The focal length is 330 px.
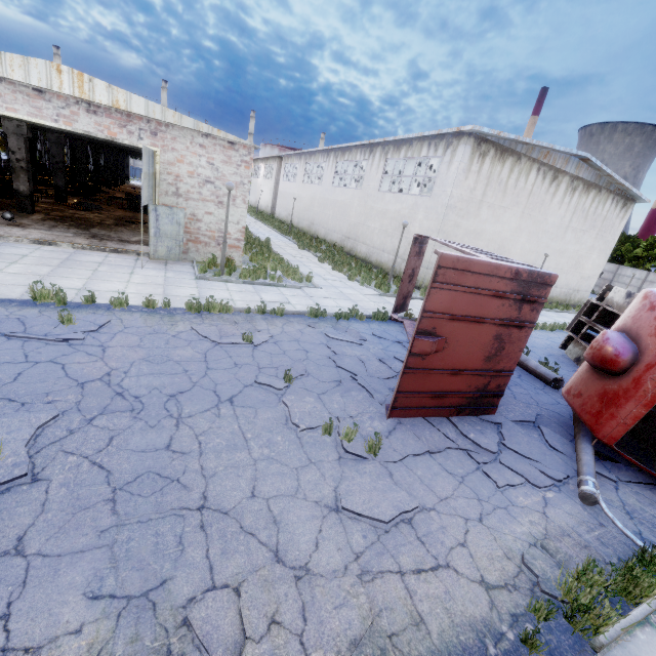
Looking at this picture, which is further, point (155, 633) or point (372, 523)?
point (372, 523)

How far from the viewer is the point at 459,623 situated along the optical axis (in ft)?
10.5

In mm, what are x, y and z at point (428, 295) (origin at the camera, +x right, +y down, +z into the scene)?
(1620, -518, 5262)

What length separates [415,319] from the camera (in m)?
12.3

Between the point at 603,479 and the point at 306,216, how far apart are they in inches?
1286

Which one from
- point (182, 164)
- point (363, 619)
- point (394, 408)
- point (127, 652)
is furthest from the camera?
point (182, 164)

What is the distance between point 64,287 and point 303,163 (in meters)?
32.0

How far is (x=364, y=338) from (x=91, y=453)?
6.91m

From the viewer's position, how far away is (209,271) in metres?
13.3

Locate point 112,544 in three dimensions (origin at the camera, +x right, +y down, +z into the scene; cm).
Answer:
(-211, 212, 321)

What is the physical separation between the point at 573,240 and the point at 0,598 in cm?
2825

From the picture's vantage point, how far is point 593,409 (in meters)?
6.26

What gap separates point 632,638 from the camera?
3.39 meters

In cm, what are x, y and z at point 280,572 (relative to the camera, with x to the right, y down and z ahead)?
(-47, 239, 320)

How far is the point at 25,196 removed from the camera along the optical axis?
1544 centimetres

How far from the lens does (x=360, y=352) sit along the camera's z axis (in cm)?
880

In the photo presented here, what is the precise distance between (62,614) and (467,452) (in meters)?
5.47

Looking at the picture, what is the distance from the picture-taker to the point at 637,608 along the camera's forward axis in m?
3.56

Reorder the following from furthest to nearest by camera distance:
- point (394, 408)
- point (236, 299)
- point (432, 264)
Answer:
1. point (432, 264)
2. point (236, 299)
3. point (394, 408)

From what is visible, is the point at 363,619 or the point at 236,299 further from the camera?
the point at 236,299

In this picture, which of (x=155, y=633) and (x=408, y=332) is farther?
(x=408, y=332)

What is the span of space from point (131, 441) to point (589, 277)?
99.0ft

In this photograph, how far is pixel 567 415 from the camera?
308 inches
